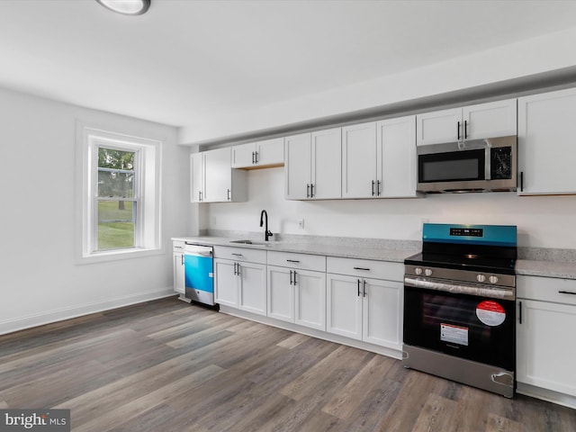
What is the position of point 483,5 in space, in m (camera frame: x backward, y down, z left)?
(-2.10, -1.32, -1.23)

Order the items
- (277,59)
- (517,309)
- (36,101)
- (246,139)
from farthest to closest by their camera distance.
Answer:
(246,139) > (36,101) > (277,59) > (517,309)

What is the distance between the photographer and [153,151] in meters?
4.92

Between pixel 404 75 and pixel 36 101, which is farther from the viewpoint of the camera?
pixel 36 101

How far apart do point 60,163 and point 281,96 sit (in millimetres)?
2686

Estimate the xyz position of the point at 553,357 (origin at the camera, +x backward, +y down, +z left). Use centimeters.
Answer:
(-223, 95, -177)

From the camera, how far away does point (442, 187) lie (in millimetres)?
2852

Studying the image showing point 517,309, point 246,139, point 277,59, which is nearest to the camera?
point 517,309

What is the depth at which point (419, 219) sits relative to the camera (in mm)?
3314

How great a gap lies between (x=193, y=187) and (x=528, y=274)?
4.20 metres

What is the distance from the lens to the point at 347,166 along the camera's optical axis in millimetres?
3428

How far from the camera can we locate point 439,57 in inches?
109

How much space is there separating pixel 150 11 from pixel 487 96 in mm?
2778

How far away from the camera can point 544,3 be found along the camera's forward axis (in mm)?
2059

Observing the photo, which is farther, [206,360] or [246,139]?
[246,139]

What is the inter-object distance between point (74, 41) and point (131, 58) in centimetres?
42

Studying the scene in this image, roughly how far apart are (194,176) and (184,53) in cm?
246

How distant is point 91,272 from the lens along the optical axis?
421cm

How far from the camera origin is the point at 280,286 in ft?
11.8

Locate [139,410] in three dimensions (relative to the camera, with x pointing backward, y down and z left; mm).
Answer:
(-2186, 1278, 977)

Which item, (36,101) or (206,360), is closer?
(206,360)

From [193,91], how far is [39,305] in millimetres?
2961

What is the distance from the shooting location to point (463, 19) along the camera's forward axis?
88.0 inches
